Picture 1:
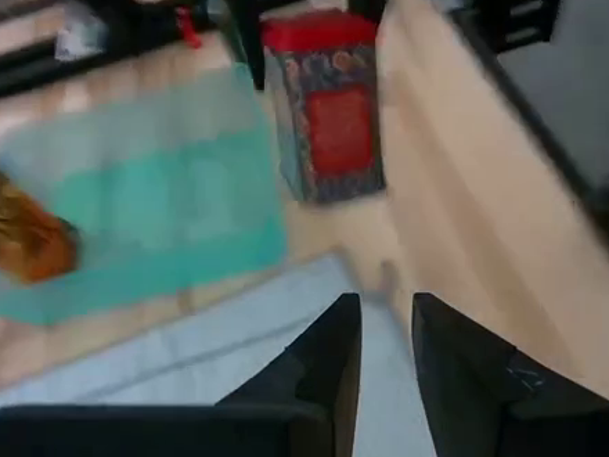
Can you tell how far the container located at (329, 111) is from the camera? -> Roughly 0.192 meters.
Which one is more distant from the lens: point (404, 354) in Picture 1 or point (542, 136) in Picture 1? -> Point (542, 136) in Picture 1, it's more distant.
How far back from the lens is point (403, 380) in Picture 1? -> Maybe 0.301 meters.
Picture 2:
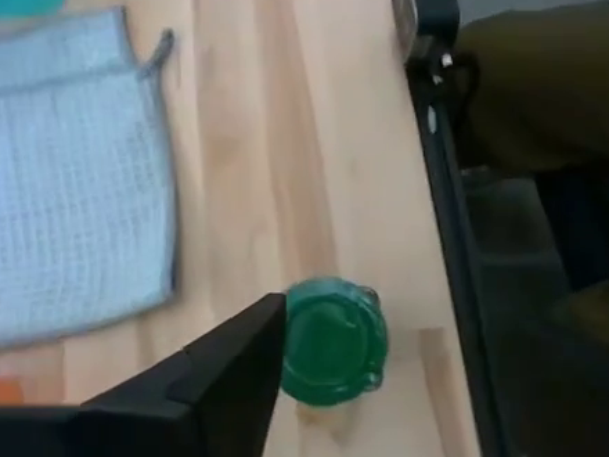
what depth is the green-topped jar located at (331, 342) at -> Its depth is about 0.155 meters.
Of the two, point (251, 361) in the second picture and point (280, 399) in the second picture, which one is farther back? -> Point (280, 399) in the second picture is further away.
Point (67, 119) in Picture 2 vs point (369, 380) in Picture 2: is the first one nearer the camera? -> No.
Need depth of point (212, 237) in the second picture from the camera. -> Point (212, 237) in the second picture sits about 0.283 meters away.
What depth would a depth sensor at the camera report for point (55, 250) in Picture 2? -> 0.288 meters.
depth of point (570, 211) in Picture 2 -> Estimated at 0.447 meters.
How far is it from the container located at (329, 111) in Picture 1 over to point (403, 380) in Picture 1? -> roughly 0.196 meters
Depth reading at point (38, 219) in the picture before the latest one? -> Estimated at 0.390 meters.
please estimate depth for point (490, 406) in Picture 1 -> Its depth is about 0.058 meters.
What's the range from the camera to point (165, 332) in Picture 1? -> It's roughly 0.367 meters from the lens.
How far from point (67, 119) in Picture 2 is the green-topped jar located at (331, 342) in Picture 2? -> It's about 0.253 meters.
